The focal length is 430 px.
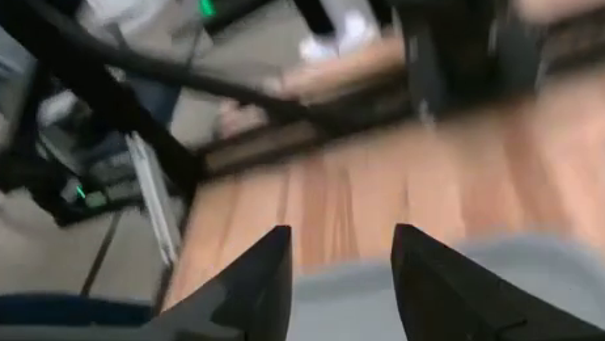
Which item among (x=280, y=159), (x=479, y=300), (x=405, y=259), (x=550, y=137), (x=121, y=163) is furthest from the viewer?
(x=121, y=163)

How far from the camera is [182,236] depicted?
1.644ft

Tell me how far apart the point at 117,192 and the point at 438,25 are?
1.589 feet

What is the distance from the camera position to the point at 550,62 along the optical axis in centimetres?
37.4

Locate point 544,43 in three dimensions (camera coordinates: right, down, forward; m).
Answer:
(0.219, -0.115, 0.385)

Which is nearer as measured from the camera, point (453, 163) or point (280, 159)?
point (453, 163)

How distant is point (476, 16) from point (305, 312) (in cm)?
27.6

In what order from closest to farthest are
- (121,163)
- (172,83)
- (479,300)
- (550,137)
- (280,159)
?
(479,300)
(550,137)
(172,83)
(280,159)
(121,163)

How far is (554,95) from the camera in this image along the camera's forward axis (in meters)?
0.364

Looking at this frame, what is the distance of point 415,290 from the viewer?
88mm

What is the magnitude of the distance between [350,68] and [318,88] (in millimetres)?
45

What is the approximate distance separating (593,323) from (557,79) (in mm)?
216

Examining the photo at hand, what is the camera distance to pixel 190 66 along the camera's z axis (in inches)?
16.37

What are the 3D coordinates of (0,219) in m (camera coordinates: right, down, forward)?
(-2.186, 0.355, 3.038)

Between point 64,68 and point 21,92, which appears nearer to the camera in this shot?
point 64,68

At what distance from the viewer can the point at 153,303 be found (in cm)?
45.5

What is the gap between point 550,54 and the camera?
37.6cm

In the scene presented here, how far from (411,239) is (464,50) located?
0.313 m

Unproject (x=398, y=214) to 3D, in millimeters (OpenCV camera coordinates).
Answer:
(83, 38, 368)

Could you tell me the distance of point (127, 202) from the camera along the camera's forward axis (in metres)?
0.597

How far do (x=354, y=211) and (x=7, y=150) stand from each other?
459mm

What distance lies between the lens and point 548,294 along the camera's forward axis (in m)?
0.273

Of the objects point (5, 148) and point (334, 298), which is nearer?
point (334, 298)
